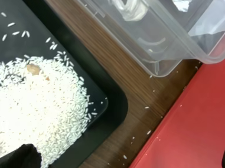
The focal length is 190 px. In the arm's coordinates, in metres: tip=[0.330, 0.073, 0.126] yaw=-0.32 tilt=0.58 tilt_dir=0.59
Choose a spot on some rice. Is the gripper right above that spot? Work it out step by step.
Rice: pixel (25, 109)
Going straight down, the gripper lands at: (86, 114)
Offset right in the picture: about -0.064 m
Offset up in the picture: about 0.007 m
Picture right, in the arm's axes = (cos(yaw), sin(yaw)) = (cos(-0.32), sin(-0.32)) = (0.949, -0.315)
Picture up, in the arm's axes = (-sin(yaw), cos(yaw)) = (0.315, 0.949)
Move = offset right * picture right + offset up * picture up = -0.064 * (0.949, -0.315) + 0.007 * (0.315, 0.949) = (-0.059, 0.027) m
New position = tip + move = (0.330, 0.073) + (-0.059, 0.027) = (0.271, 0.100) m
Distance to move = sqrt((-0.059)^2 + 0.027^2) = 0.065 m
Lined up (within 0.02 m)? 0.065 >= 0.02, so no
